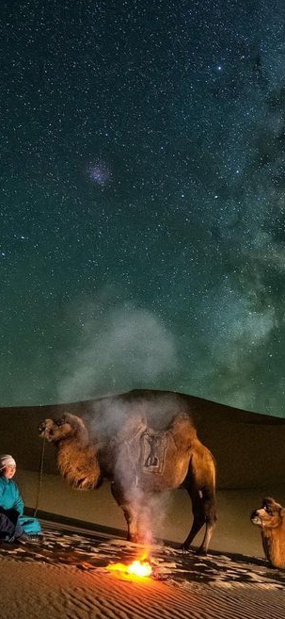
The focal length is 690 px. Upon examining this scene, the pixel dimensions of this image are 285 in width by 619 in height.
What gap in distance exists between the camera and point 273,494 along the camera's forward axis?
25097mm

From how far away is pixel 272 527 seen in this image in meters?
10.8

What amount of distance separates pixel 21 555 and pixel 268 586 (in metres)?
3.20

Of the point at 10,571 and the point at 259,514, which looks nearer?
the point at 10,571

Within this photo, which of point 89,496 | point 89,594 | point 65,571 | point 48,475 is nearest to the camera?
point 89,594

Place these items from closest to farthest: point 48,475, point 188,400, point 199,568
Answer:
1. point 199,568
2. point 48,475
3. point 188,400

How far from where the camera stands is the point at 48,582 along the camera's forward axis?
6.58 metres

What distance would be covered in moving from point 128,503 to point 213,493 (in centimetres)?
210

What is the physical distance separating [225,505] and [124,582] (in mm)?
16493

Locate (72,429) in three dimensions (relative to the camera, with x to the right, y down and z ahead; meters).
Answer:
(-1.27, 2.25, 12.72)

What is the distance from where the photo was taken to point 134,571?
27.1 feet

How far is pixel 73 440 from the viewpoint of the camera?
12.7m

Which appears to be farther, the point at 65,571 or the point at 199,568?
the point at 199,568

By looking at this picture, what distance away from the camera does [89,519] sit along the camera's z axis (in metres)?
18.3

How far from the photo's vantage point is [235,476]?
30.6 meters

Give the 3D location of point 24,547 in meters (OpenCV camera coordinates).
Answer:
(-1.58, 3.23, 9.36)

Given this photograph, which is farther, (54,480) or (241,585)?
(54,480)

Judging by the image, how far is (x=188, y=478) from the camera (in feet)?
44.3

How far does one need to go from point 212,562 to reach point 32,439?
90.9ft

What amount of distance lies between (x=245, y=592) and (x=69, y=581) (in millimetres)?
2431

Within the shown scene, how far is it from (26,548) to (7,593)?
3700 millimetres

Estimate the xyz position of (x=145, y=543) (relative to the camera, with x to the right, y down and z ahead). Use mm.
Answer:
(56, 4256, 12520)

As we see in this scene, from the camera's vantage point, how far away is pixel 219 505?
2321 cm
